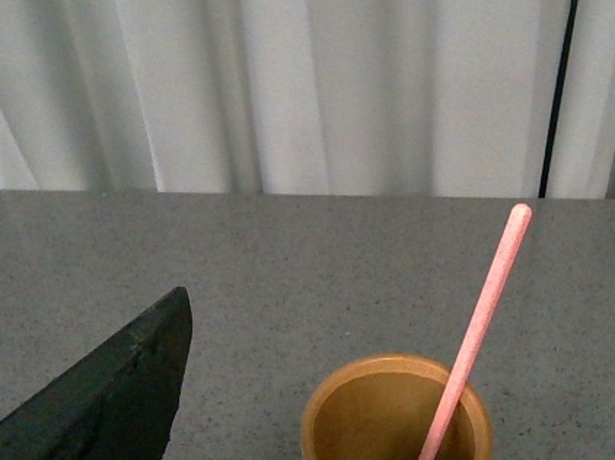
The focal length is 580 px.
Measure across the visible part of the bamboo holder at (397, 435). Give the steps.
True size ≈ 8.3 cm
Edges: (300, 435), (491, 435)
Size in pixels = 491 − 300 = 191 px
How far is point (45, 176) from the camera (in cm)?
69.0
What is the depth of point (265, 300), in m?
0.514
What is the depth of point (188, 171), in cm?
66.9
